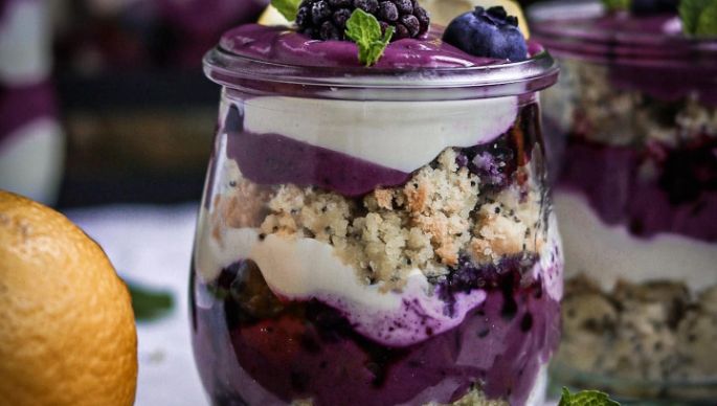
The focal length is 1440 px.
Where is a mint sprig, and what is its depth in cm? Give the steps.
Location: (367, 36)
Endpoints: (355, 9), (378, 59)
Size in pixels = sqrt((378 - 355)^2 + (59 - 9)^2) = 55 px
Actual size ≈ 1.1 cm
Distance from the camera = focal length * actual size / size in pixels = 1440 * 1.1 / 55 = 28.8 cm
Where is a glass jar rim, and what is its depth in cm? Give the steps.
Location: (382, 76)
Endpoints: (206, 73), (555, 80)
Size in pixels = sqrt((555 - 206)^2 + (80 - 73)^2) = 349 px
Actual size ≈ 6.9 cm
Distance from the camera = focal length * actual size / size in pixels = 1440 * 6.9 / 349 = 28.5 cm
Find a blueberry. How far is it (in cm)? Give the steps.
Location: (488, 35)
Endpoints: (448, 25), (527, 45)
Size in pixels = sqrt((527 - 448)^2 + (45 - 25)^2) = 81 px
Actual size ≈ 1.7 cm
Distance from the camera = focal length * actual size / size in pixels = 1440 * 1.7 / 81 = 30.2 cm
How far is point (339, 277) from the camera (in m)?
0.283
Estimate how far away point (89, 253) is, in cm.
30.1
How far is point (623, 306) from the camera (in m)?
0.360
